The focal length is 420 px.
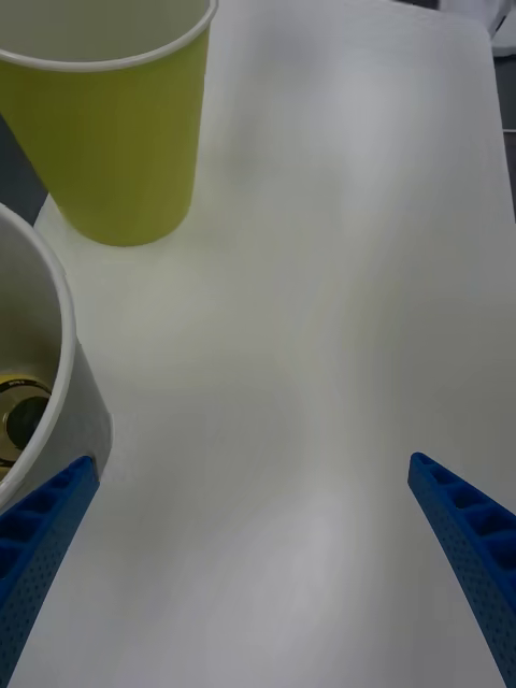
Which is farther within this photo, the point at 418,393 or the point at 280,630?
the point at 418,393

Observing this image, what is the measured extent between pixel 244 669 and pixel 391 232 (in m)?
0.491

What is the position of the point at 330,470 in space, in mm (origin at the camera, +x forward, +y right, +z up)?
(415, 73, -122)

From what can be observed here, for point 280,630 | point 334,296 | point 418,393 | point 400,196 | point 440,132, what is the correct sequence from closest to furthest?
point 280,630, point 418,393, point 334,296, point 400,196, point 440,132

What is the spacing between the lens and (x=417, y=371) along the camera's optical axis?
1.535 ft

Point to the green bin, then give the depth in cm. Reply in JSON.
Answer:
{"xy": [118, 141], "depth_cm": 33.7}

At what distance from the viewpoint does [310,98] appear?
0.621 metres

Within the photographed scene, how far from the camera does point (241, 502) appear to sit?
1.290 feet

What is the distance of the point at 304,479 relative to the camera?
0.408 meters

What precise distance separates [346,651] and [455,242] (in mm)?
475

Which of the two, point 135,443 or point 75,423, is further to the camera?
point 135,443

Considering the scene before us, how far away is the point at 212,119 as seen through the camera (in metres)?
0.579

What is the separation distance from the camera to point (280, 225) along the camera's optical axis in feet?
1.715

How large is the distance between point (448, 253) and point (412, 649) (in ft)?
1.429

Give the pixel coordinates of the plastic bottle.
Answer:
[18, 414]

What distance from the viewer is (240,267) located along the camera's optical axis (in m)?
0.492

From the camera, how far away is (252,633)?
1.161ft

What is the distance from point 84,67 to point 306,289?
0.302 m

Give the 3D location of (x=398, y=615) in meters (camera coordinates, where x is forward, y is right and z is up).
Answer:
(0.373, 0.126, -0.240)
